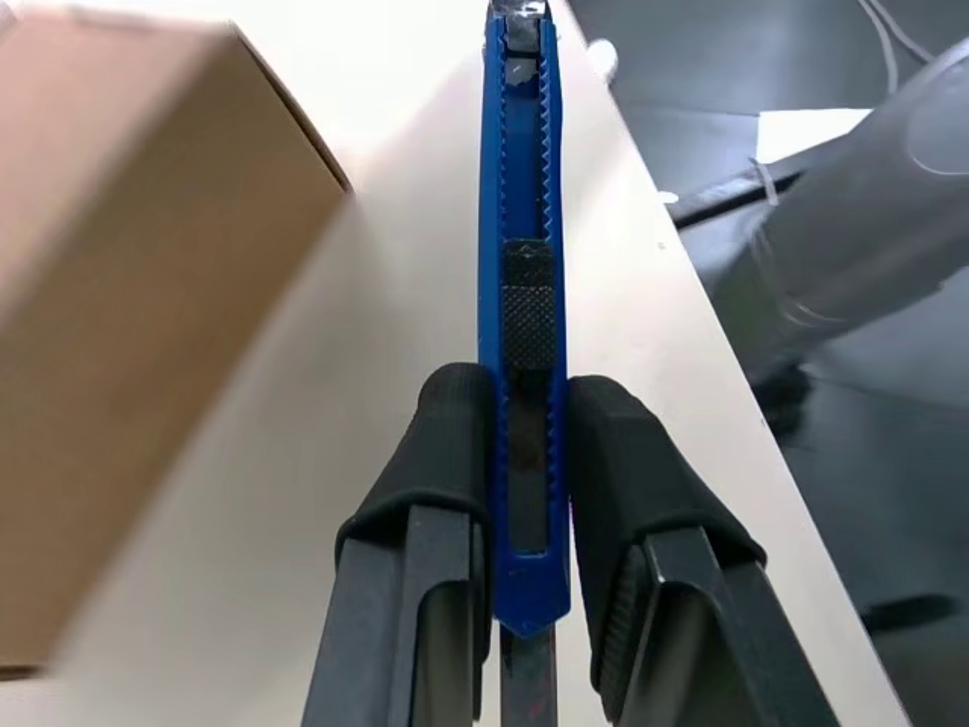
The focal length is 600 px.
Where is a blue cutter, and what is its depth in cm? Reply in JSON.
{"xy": [521, 227], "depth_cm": 10.9}
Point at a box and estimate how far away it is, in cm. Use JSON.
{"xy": [121, 305], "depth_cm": 14.5}
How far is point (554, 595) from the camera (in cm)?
8.6
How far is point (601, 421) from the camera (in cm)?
7.8
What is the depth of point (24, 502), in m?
0.145
